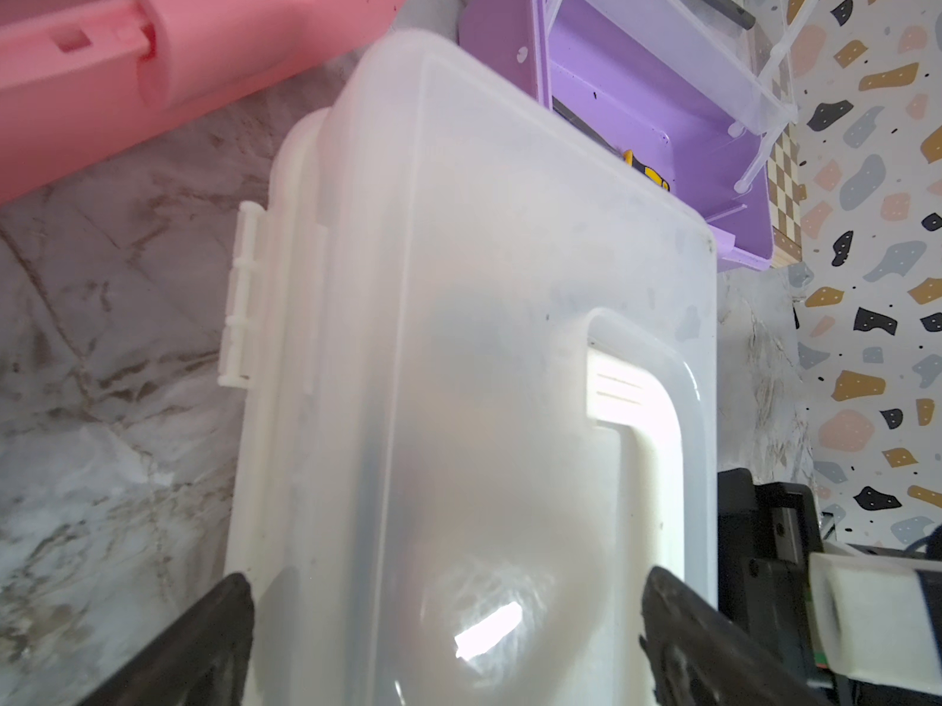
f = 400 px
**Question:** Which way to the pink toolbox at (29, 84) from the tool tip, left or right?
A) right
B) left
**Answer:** B) left

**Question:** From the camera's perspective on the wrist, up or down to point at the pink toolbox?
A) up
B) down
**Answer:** A) up

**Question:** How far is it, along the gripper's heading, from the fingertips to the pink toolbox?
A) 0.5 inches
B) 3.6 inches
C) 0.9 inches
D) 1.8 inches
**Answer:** D) 1.8 inches

